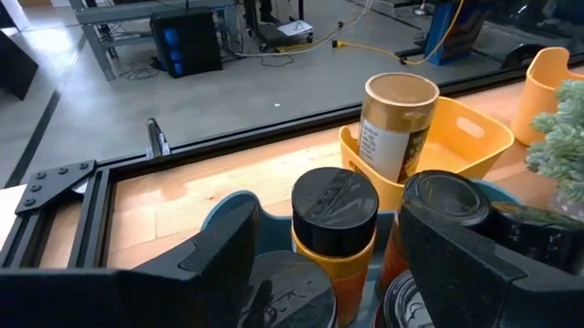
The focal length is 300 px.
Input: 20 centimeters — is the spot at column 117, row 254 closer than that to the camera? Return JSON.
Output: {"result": false}
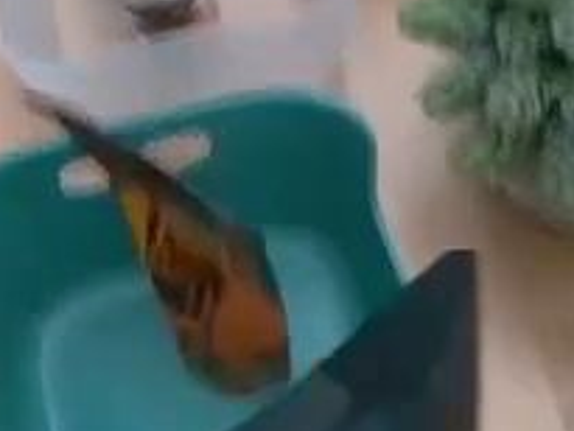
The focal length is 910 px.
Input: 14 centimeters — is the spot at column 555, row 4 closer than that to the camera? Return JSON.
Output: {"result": false}
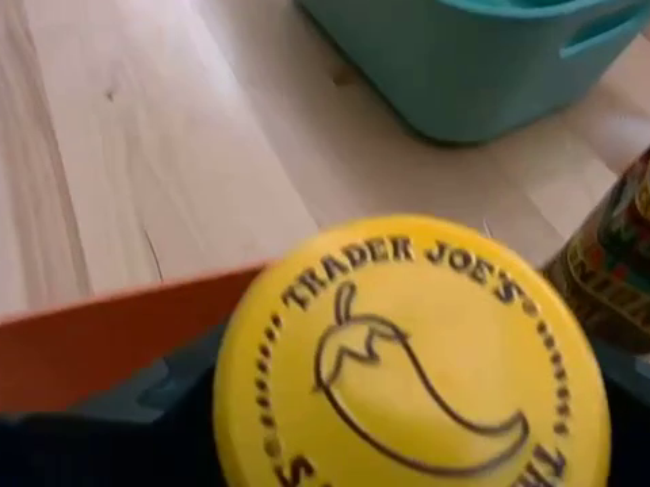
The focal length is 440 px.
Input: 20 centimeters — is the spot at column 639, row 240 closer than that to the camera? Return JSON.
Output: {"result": true}
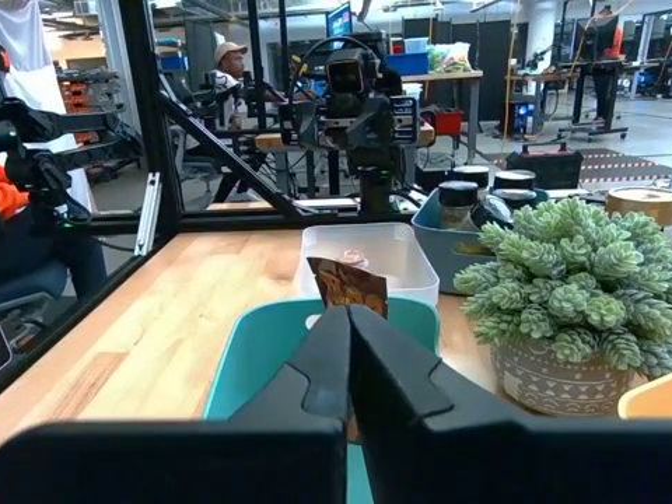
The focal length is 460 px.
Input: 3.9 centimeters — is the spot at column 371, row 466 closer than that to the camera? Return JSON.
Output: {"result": false}
